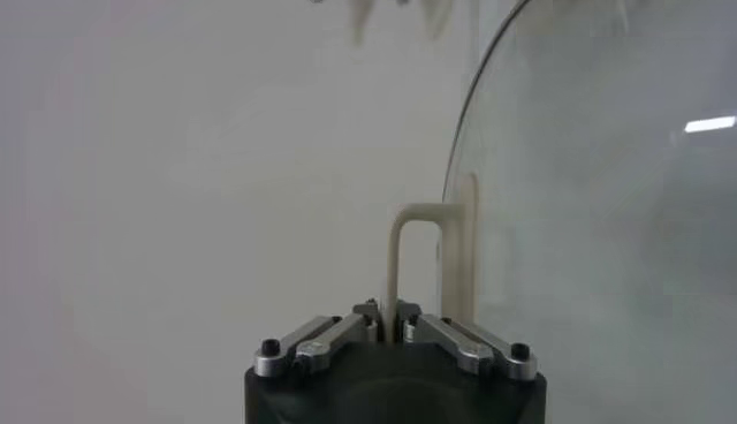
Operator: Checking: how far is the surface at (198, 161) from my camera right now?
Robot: around 45.4 centimetres
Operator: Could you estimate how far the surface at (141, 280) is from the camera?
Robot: around 48.1 centimetres
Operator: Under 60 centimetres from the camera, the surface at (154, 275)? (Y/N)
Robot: Y
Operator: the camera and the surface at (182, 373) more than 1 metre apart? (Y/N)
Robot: N
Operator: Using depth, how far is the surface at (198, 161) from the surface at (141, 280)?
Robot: around 17.3 centimetres
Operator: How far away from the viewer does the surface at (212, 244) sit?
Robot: around 45.7 centimetres
